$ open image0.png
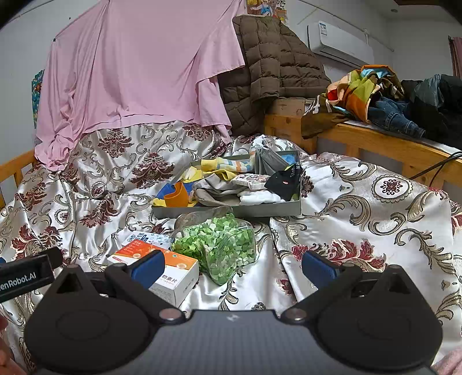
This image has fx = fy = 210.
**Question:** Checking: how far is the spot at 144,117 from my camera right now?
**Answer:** Depth: 35.6 inches.

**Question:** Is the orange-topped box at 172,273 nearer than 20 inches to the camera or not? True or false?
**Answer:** True.

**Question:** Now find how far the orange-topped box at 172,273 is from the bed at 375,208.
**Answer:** ~14.8 inches

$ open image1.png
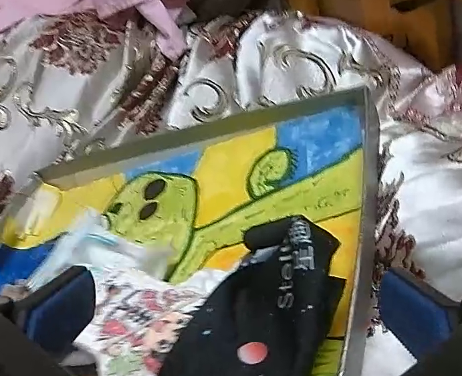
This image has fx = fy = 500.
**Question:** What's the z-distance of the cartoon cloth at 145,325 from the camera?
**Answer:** It's 8.9 inches away.

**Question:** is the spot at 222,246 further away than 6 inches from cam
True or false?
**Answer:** True.

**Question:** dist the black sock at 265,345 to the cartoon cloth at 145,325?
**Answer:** It comes to 2.4 inches.

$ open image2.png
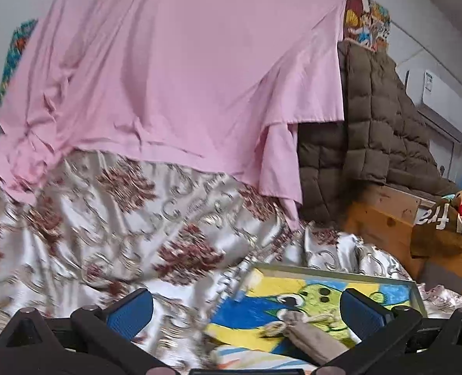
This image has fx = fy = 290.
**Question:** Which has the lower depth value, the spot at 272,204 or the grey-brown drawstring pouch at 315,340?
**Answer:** The nearer one is the grey-brown drawstring pouch at 315,340.

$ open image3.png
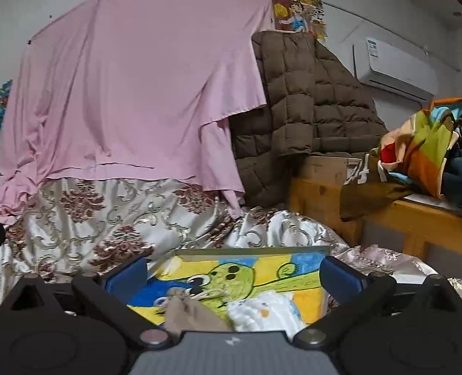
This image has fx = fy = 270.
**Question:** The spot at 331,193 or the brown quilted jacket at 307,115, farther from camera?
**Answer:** Farther: the brown quilted jacket at 307,115

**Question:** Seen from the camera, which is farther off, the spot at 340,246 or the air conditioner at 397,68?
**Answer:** The farther one is the air conditioner at 397,68.

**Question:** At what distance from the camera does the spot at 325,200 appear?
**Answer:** About 26.8 inches.

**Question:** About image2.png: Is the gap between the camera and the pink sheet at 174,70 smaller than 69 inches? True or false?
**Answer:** True.

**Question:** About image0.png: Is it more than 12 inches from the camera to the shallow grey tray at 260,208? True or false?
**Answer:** True.

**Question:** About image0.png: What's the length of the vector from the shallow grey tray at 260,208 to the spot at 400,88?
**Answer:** Estimated: 26.7 inches.

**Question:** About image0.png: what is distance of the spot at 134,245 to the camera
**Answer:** The spot at 134,245 sits about 13.2 inches away.

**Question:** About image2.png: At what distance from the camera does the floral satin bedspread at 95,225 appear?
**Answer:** About 22.7 inches.

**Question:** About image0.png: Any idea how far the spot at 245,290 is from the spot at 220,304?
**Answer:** Close to 1.7 inches.

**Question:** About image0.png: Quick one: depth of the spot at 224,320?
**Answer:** It's 2.1 inches away.

